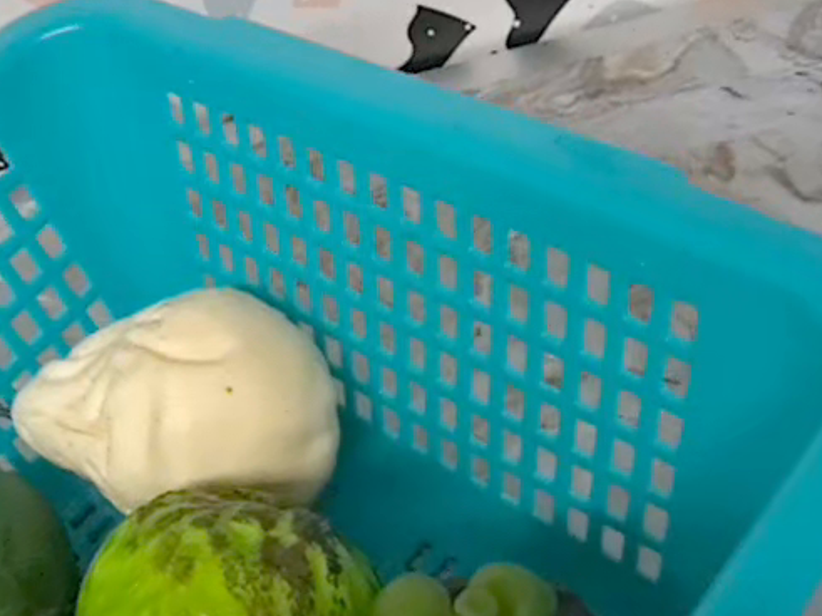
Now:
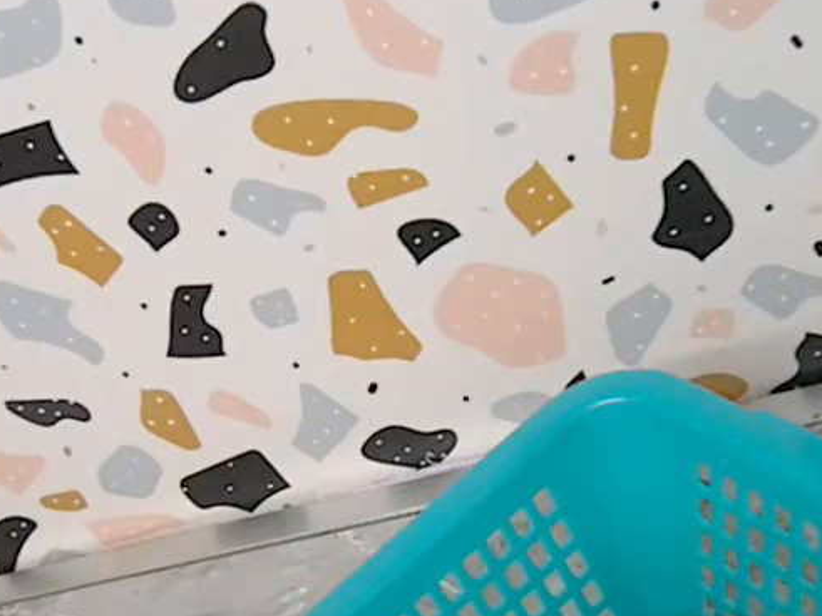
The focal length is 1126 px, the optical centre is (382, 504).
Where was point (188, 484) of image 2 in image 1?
out of view
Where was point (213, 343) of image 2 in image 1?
out of view
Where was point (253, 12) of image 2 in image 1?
out of view
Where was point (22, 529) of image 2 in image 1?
out of view
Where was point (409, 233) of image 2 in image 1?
out of view
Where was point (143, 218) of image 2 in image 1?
out of view
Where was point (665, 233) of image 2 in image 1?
out of view
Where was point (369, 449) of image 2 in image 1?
out of view
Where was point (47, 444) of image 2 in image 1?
out of view
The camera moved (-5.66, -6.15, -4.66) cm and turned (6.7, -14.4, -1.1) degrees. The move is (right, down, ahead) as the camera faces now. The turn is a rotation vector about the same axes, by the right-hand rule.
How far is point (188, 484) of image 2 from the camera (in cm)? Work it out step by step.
Same point in image 1: out of view, so can't triangulate
Depth ≈ 61.1 cm
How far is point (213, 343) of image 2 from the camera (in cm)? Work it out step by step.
Same point in image 1: out of view, so can't triangulate
Depth ≈ 54.2 cm
